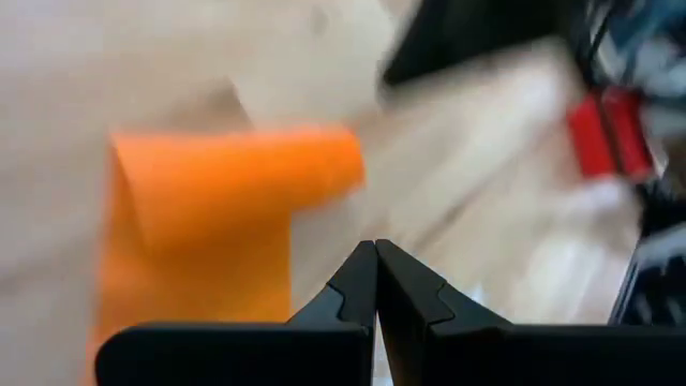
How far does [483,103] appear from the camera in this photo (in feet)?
1.24

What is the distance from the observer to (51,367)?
0.503ft

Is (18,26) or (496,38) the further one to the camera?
(18,26)

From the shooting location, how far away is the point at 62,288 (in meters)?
0.16

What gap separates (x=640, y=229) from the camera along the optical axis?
52.6 cm

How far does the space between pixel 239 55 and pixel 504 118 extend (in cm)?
29.8

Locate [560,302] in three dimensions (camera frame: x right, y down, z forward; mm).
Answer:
(232, 116, 371)

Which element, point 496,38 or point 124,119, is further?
point 124,119

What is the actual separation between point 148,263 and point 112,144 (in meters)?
0.07

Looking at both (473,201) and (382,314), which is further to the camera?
(473,201)

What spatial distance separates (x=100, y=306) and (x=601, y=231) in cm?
54.8

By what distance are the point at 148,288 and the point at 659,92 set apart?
2.128 ft

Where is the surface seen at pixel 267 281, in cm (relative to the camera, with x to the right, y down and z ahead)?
(-4.7, 5.2, 21.1)

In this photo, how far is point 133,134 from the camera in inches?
7.51

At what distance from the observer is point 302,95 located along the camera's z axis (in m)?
0.26

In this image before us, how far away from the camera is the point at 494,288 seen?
32.1 centimetres

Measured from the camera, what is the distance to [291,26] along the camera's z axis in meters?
0.26

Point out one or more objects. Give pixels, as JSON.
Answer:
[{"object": "flat band", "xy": [193, 267]}]
